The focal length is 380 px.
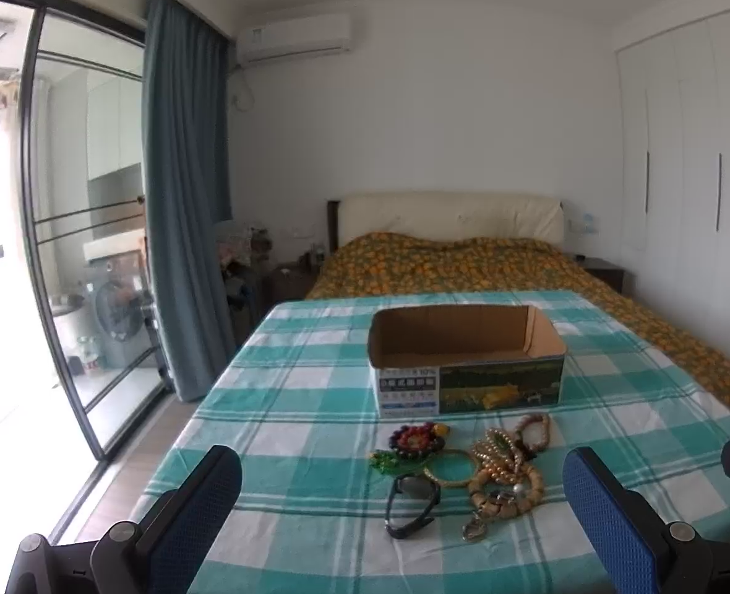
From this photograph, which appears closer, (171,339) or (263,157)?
(171,339)

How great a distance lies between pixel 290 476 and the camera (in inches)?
16.45

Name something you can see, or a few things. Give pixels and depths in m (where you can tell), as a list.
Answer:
- open cardboard box [465,359]
- bed [498,265]: 2.373 m
- teal checked tablecloth [294,376]: 0.663 m
- black wristband [412,505]: 0.361 m
- gold bangle [448,467]
- glass sliding door [83,240]

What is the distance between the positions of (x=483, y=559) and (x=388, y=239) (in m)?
2.358

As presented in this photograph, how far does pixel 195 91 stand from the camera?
209.2cm

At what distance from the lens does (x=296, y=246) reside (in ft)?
9.662

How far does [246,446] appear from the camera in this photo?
48.0 cm

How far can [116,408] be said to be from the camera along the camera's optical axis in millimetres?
1701

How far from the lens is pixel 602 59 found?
7.541 ft

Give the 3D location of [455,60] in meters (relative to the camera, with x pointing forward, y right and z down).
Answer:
(2.449, 0.626, -1.820)

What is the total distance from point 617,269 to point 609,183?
75.9 centimetres

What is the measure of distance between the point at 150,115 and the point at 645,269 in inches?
136.05

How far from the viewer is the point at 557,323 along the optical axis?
0.804m

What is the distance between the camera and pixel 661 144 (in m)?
1.991

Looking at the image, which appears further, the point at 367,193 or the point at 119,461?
the point at 367,193

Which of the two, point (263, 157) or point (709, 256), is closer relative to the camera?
point (709, 256)

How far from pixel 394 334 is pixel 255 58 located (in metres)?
2.684

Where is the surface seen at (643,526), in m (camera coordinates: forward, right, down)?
(0.057, 0.062, 0.050)
